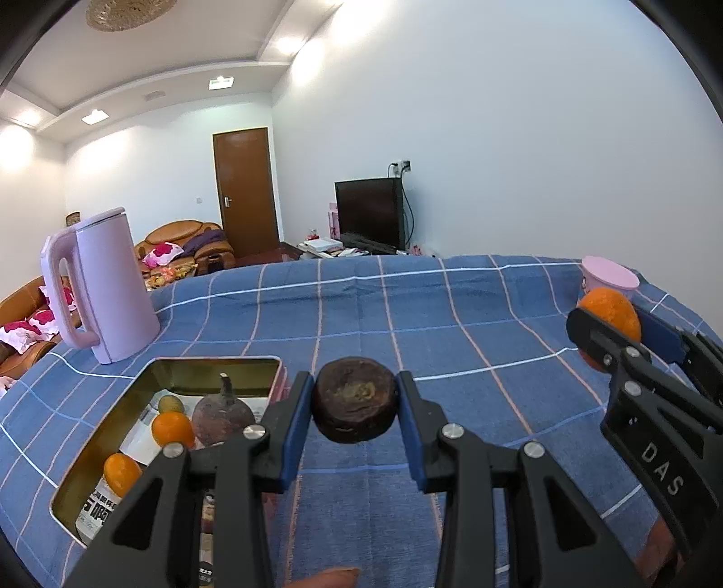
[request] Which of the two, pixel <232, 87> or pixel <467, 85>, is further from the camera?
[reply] pixel <232, 87>
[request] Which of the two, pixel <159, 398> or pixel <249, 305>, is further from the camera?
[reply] pixel <249, 305>
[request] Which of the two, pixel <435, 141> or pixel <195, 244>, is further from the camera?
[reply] pixel <195, 244>
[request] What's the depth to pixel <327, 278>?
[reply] 15.0in
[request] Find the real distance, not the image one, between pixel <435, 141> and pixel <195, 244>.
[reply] 114.8in
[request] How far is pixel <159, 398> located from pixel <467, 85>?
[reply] 60.9in
